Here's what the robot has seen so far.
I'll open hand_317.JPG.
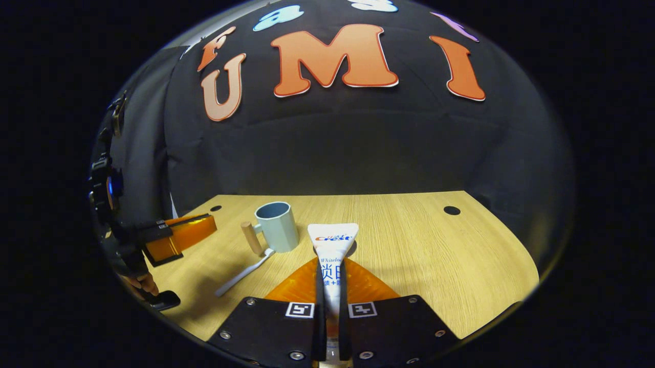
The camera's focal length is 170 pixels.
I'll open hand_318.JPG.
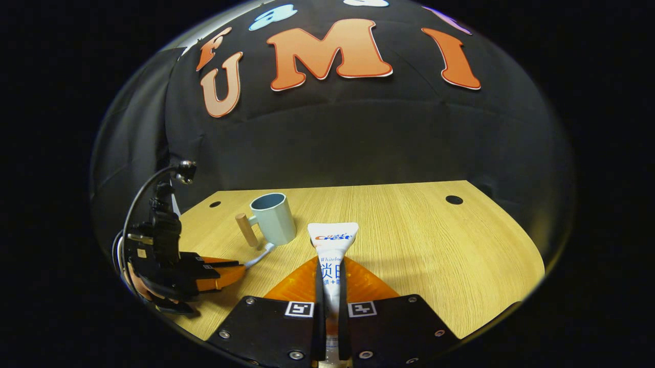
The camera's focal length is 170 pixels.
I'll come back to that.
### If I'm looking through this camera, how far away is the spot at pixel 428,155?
407 millimeters

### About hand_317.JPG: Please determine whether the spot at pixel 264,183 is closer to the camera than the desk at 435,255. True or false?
False

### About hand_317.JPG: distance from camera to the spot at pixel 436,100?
309 millimeters

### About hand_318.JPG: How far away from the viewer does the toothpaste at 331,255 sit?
131 millimeters

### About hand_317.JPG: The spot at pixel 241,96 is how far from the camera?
410 millimeters

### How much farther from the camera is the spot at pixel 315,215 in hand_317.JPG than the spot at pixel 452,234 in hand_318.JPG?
190 millimeters

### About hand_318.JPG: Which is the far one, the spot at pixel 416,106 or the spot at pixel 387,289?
The spot at pixel 416,106

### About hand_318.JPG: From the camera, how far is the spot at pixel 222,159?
558 millimeters

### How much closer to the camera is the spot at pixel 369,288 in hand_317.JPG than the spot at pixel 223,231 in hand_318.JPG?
275 millimeters

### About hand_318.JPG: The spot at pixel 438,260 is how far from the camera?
202 millimeters

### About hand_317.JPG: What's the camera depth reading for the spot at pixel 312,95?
382 millimeters

